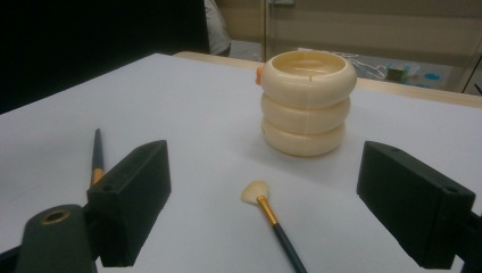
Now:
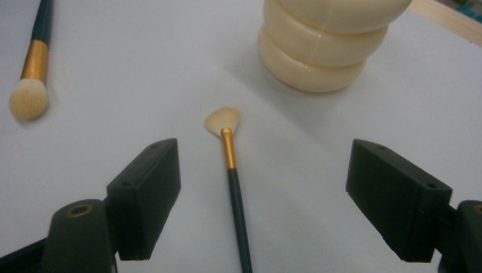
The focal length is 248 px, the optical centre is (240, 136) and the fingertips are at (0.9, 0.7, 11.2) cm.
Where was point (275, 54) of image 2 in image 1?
[279, 135]
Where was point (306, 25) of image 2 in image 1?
[295, 109]
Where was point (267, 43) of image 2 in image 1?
[271, 129]
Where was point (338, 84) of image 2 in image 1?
[332, 144]
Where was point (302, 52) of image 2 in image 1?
[299, 128]
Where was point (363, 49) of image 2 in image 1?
[340, 114]
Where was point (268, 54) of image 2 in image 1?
[273, 136]
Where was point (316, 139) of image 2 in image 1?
[331, 187]
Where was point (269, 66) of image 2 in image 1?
[277, 145]
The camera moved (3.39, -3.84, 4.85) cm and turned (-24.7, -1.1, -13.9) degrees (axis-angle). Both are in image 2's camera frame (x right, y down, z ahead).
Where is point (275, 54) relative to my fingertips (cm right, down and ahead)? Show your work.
In image 1: (279, 135)
Lens distortion: small
Corrected for the turn = (279, 135) rotated by (24.7, 1.1, 13.9) degrees = (301, 33)
Parallax in x = 301 − 275 = 26 px
Pixels from centre = 301 − 240 = 61 px
Depth = (focal length × move right − pixels from centre × move ahead) ÷ parallax = (248 × 3.39 − 61 × 4.85) ÷ 26 = (840.72 − 295.85) ÷ 26 = 544.87 ÷ 26 = 21.0 cm
Right of the camera = (x − centre x) × depth ÷ focal length = (275 − 240) × 21.0 ÷ 248 = 3.0 cm
Down from the camera = (y − centre y) × depth ÷ focal length = (54 − 136) × 21.0 ÷ 248 = -6.9 cm
Offset = (right, down, depth) − fingertips = (3.0, -6.9, 21.0) − (0.9, 0.7, 11.2) = (2.1, -7.6, 9.8) cm
Between the fingers? no
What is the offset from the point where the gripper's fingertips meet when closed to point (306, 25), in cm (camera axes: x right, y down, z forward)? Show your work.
In image 1: (295, 109)
Lens distortion: small
Corrected for the turn = (295, 109) rotated by (24.7, 1.1, 13.9) degrees = (328, 6)
Parallax in x = 328 − 306 = 22 px
Pixels from centre = 328 − 240 = 88 px
Depth = (focal length × move right − pixels from centre × move ahead) ÷ parallax = (248 × 3.39 − 88 × 4.85) ÷ 22 = (840.72 − 426.8) ÷ 22 = 413.92 ÷ 22 = 18.8 cm
Right of the camera = (x − centre x) × depth ÷ focal length = (306 − 240) × 18.8 ÷ 248 = 5.0 cm
Down from the camera = (y − centre y) × depth ÷ focal length = (25 − 136) × 18.8 ÷ 248 = -8.4 cm
Offset = (right, down, depth) − fingertips = (5.0, -8.4, 18.8) − (0.9, 0.7, 11.2) = (4.1, -9.1, 7.6) cm
Between the fingers? no
